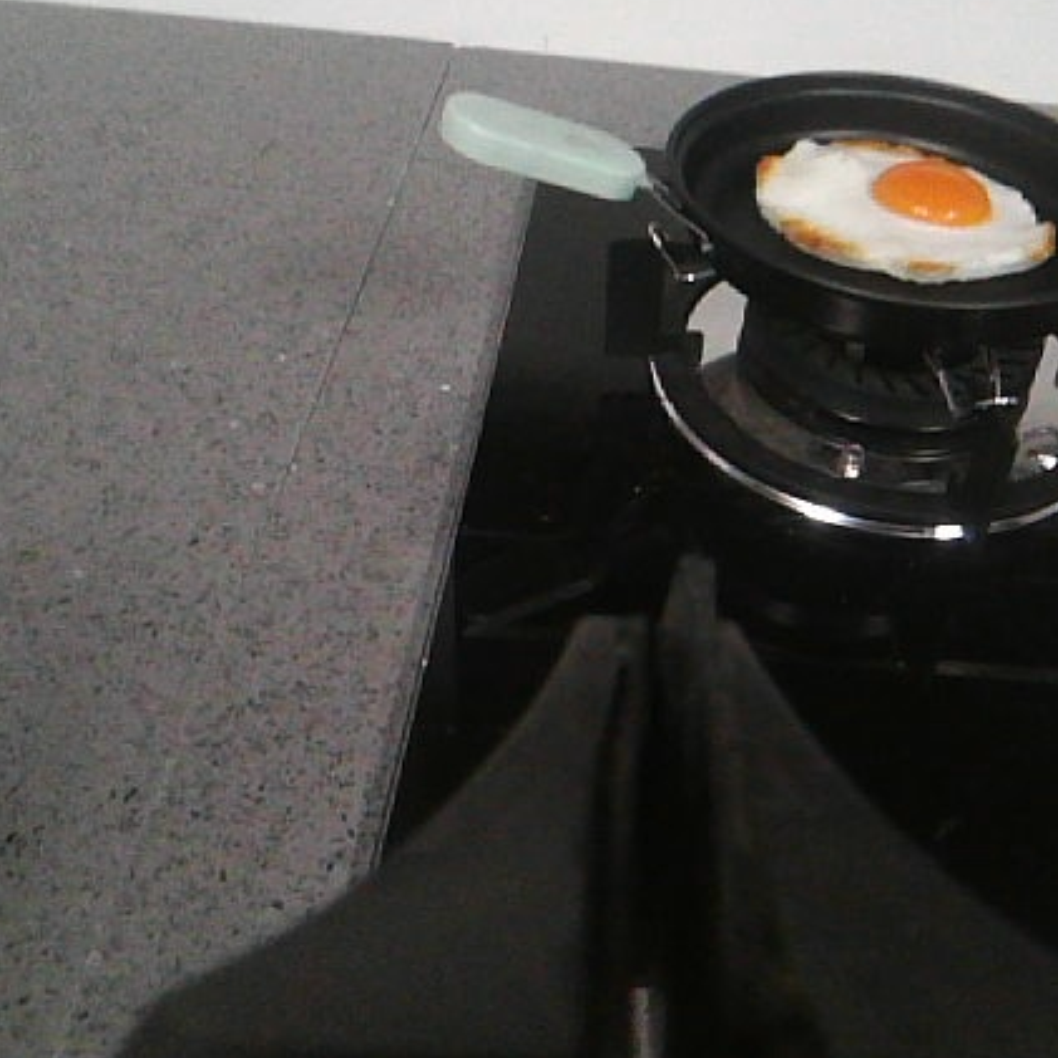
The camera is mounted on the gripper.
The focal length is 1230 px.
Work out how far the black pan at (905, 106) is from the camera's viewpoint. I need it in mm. 480 millimetres.
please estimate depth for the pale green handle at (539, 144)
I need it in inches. 14.4 inches.
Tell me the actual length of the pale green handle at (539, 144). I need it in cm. 6.5 centimetres.
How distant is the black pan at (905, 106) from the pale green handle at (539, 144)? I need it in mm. 178 millimetres.
